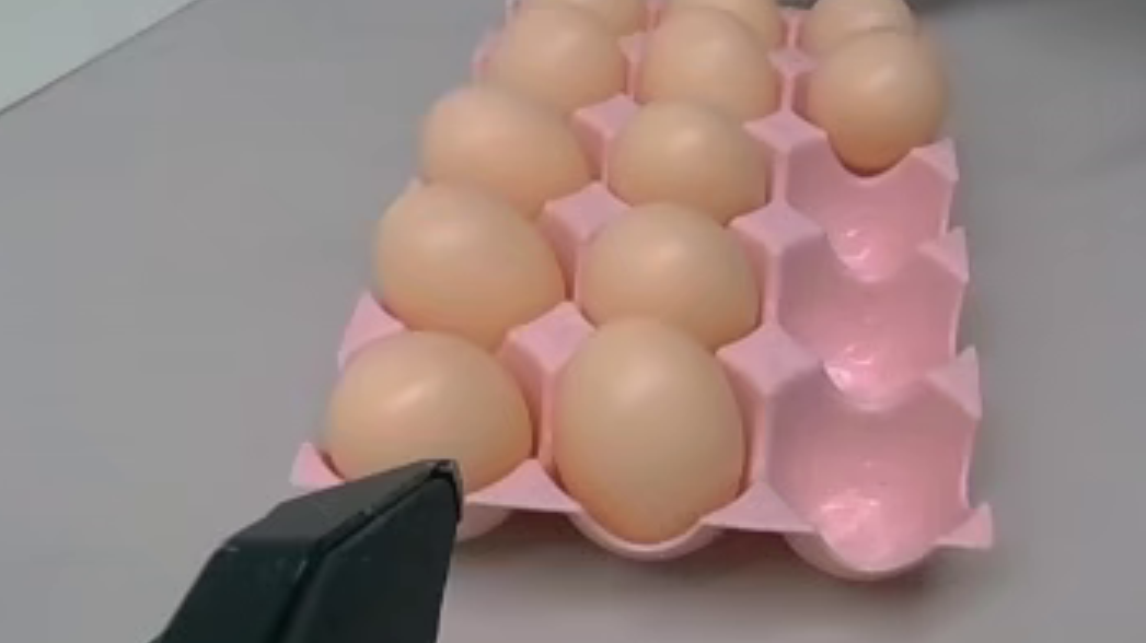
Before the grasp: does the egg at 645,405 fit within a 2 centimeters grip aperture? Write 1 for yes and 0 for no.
0
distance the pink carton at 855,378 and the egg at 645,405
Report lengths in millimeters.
59
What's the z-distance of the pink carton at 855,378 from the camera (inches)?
11.3
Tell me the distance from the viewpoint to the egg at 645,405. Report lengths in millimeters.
245
